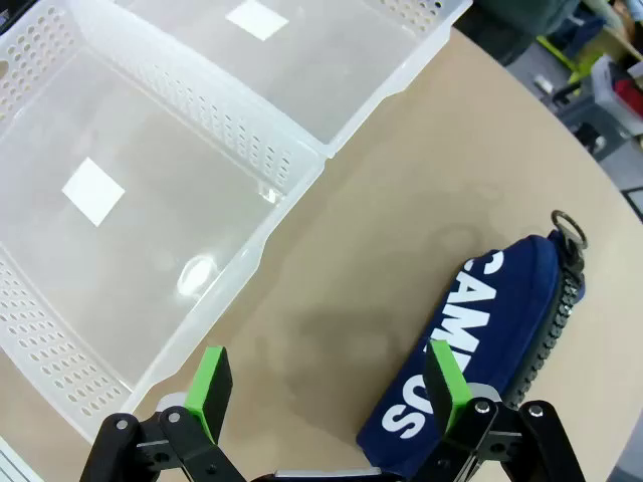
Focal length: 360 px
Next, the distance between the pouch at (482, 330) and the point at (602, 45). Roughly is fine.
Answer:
about 1.95 m
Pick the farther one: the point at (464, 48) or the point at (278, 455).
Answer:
the point at (464, 48)
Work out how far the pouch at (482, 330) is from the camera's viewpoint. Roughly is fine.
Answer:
about 0.22 m
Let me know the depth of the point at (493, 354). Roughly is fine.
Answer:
about 0.20 m
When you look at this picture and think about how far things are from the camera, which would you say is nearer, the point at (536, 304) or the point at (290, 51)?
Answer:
the point at (536, 304)
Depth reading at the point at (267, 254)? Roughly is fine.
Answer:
about 0.26 m
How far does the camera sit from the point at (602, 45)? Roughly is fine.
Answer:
about 1.22 m
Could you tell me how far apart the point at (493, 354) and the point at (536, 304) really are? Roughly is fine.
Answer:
about 0.04 m
